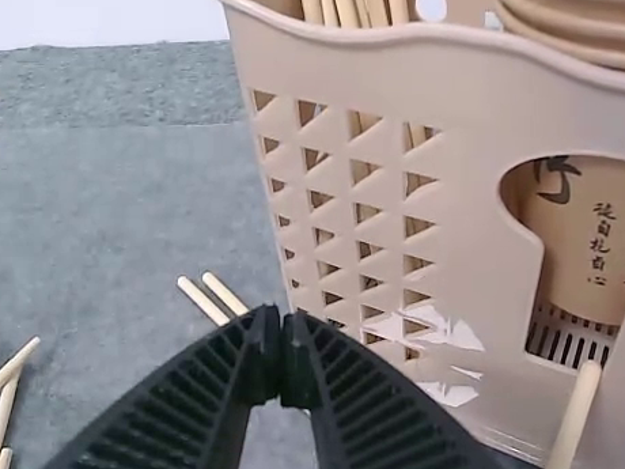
which of the leaning stick at pixel 575,422 and the spot at pixel 82,294 does the camera see from farther away
Reply in plain English.
Looks like the spot at pixel 82,294.

Taking depth into account, what's the distance between the leaning stick at pixel 575,422 and the spot at pixel 141,106, in inches? Reply in plain English.
Roughly 13.6 in in a straight line.

Say the depth of the spot at pixel 299,189. Use inches. Reply in plain English.
The spot at pixel 299,189 sits about 7.1 in away.

How far back from the lens is the basket at pixel 453,218, in inches? Reply in plain English.
About 6.2 in.

Please tell me whether the spot at pixel 324,276 or the spot at pixel 332,386 is farther from the camera. Reply in plain English.
The spot at pixel 324,276 is the farther one.

The spot at pixel 356,189 — depth, in inches? Reply in plain English.
6.6 in.

